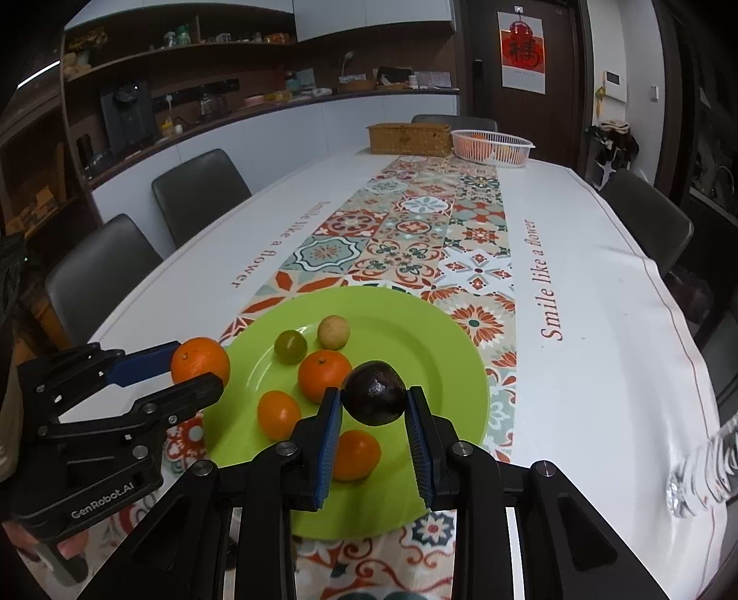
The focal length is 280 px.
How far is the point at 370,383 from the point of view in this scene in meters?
0.11

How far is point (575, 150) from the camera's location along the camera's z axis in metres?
1.46

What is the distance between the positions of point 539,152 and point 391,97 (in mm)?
1181

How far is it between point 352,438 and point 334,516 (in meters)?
0.05

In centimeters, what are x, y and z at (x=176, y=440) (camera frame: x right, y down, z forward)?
(-17.1, 10.7, 18.8)

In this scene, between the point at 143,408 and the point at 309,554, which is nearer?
the point at 143,408

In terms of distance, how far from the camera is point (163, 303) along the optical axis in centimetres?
33.8

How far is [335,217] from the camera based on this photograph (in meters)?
0.46

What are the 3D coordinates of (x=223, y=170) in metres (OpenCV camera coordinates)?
(-0.587, -0.577, 0.894)

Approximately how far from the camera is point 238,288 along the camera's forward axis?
337 millimetres

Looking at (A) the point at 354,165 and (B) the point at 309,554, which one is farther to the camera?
(A) the point at 354,165

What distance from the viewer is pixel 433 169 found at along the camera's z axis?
2.109ft

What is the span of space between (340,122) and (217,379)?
1.97 metres

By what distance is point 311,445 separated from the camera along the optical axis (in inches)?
3.11

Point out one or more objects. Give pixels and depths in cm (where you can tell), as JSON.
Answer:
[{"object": "dark round fruit", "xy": [374, 392], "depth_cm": 11.0}, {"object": "green grape", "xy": [290, 346], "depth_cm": 22.5}, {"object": "water bottle", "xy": [700, 475]}, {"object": "tan fruit", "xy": [333, 332], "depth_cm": 23.0}]

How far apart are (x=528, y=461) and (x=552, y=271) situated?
247 mm

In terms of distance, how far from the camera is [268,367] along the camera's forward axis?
0.23 m

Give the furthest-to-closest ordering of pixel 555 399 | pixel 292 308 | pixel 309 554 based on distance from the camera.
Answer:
pixel 292 308, pixel 555 399, pixel 309 554
